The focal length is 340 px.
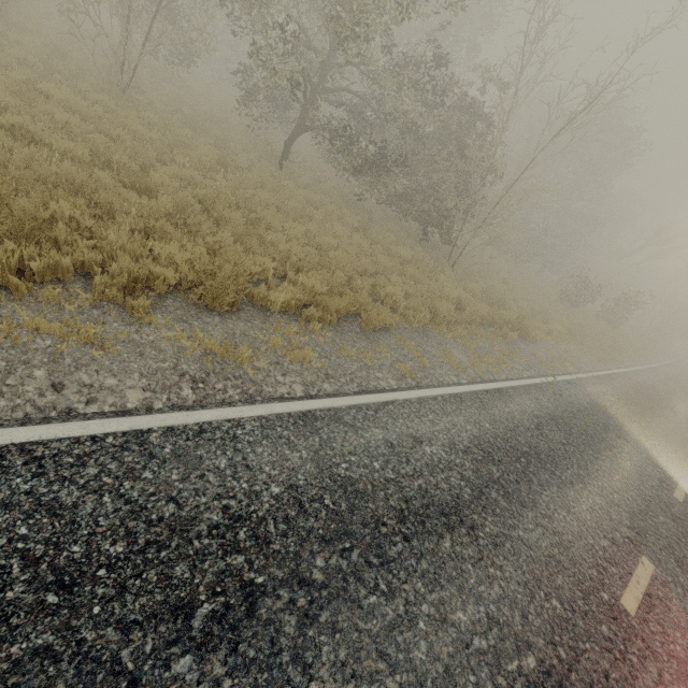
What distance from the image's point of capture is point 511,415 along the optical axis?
6.94 m

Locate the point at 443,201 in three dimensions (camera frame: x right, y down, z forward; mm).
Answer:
(4684, -6709, 16203)

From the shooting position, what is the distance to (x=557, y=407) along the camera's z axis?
845 cm

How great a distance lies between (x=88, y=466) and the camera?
2.74 m

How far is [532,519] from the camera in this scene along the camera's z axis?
182 inches

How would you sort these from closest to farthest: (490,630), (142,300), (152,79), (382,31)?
(490,630), (142,300), (382,31), (152,79)

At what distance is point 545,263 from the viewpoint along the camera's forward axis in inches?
1309

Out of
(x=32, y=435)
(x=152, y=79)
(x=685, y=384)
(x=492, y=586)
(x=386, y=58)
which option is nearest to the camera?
(x=32, y=435)

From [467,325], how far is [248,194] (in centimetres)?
781

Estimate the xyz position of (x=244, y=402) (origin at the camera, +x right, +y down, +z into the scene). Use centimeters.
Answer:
(-119, 70, 412)

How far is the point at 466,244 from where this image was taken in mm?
15523

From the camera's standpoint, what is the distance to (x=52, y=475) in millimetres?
2576

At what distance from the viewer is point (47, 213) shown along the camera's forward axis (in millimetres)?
4723

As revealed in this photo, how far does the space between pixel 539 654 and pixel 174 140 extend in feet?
49.2

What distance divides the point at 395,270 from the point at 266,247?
15.4 feet

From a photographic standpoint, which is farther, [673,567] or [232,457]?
[673,567]

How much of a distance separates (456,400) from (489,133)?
49.1ft

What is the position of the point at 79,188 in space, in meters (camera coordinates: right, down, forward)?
(-4.77, -2.79, 6.19)

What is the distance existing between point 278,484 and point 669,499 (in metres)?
8.53

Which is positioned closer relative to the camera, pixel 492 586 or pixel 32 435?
pixel 32 435

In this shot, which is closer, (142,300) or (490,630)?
(490,630)

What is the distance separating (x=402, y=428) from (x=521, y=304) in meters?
14.5

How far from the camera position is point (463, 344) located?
30.7ft
